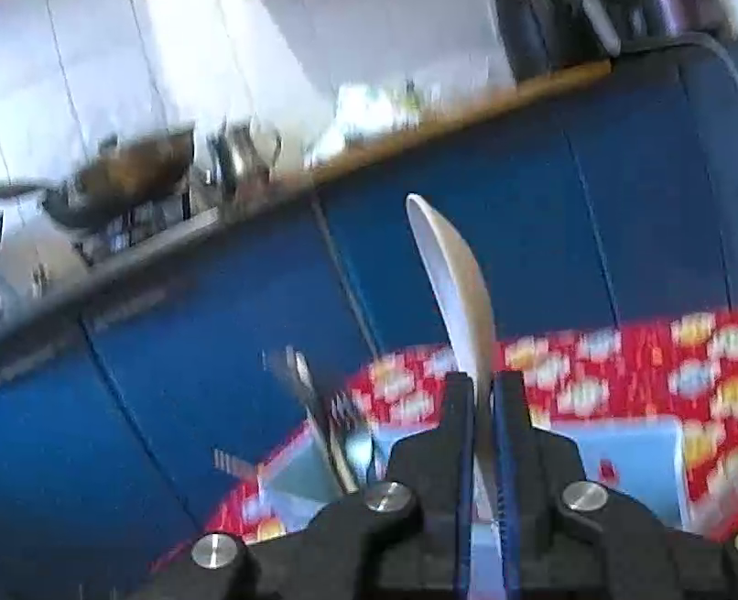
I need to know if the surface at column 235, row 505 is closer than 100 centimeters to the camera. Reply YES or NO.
YES
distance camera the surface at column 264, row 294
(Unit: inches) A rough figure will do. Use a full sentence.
From the lens, the surface at column 264, row 294 is about 31 inches away.
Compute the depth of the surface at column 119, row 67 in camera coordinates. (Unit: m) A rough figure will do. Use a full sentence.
In this image, the depth of the surface at column 119, row 67 is roughly 1.11 meters.
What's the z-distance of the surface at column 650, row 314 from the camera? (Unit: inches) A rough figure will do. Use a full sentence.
In camera coordinates, the surface at column 650, row 314 has a depth of 42 inches.
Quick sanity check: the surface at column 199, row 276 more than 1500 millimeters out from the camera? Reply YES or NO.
NO
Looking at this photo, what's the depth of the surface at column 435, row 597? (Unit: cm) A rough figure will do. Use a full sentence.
In camera coordinates, the surface at column 435, row 597 has a depth of 7 centimeters.
